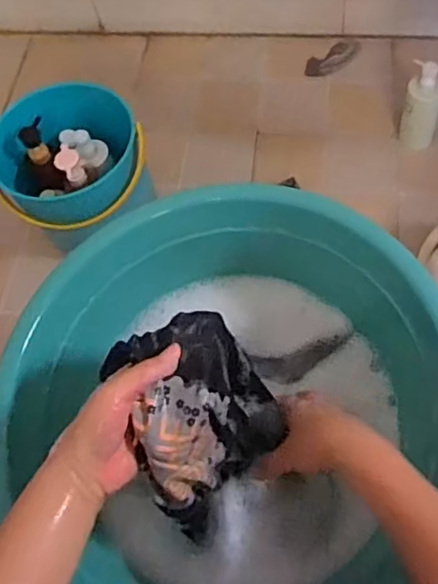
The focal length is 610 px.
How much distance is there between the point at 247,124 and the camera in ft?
4.417

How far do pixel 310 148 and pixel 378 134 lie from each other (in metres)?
0.152

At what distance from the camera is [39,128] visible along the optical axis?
3.574 feet

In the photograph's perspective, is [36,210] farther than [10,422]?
Yes

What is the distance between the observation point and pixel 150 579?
2.077ft

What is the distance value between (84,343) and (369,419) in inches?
12.64

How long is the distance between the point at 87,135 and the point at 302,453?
786mm

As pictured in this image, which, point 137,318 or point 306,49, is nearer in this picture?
point 137,318

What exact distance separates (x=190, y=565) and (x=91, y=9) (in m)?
1.280

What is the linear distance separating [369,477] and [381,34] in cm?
123.2

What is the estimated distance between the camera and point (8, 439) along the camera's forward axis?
1.958 ft

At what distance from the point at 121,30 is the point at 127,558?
1.259 meters

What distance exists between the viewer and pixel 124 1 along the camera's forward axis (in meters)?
1.400

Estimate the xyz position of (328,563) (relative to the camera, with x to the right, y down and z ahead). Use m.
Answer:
(0.107, 0.257, 0.624)

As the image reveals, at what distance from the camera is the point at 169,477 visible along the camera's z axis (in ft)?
1.642

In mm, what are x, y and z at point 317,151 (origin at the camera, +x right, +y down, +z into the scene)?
(215, -307, 1300)

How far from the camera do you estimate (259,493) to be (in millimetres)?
650

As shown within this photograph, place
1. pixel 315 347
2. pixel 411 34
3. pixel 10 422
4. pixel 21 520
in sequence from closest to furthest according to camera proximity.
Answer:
pixel 21 520, pixel 10 422, pixel 315 347, pixel 411 34

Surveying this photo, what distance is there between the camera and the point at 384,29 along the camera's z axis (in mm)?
1397

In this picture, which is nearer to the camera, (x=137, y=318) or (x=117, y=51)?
(x=137, y=318)

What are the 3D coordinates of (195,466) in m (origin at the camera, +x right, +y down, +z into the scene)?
(-0.017, 0.137, 0.518)

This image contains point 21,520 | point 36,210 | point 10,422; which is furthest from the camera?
point 36,210

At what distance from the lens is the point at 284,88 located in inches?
54.00
